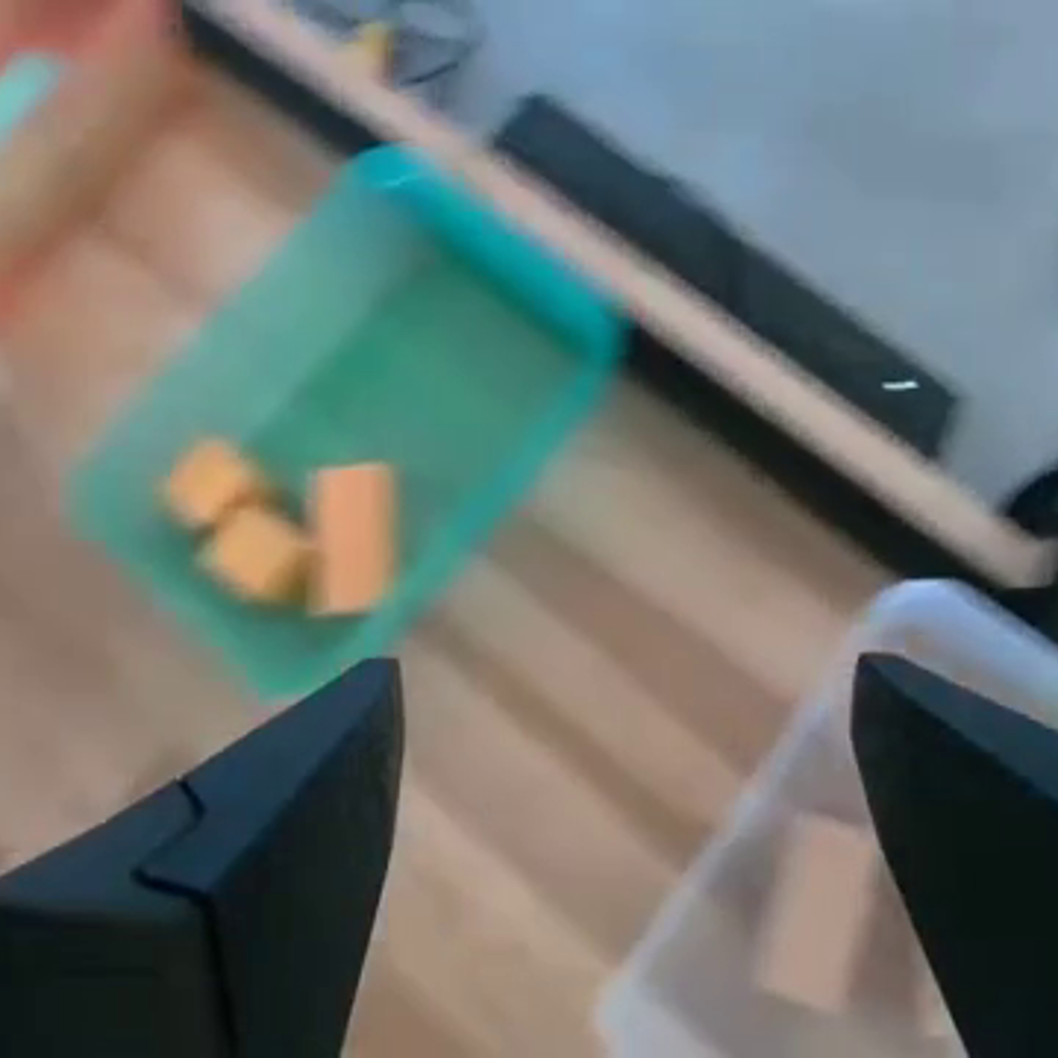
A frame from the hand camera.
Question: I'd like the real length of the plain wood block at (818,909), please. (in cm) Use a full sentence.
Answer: The estimate for the length of the plain wood block at (818,909) is 6.2 centimetres.

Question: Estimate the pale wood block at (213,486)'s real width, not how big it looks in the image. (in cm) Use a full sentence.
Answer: The estimated width of the pale wood block at (213,486) is 3.7 centimetres.

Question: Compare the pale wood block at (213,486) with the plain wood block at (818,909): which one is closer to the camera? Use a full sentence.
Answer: The pale wood block at (213,486) and the plain wood block at (818,909) differ in depth, and the closer of them is the plain wood block.

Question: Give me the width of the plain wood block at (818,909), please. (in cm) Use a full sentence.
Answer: The width of the plain wood block at (818,909) is 3.4 centimetres.

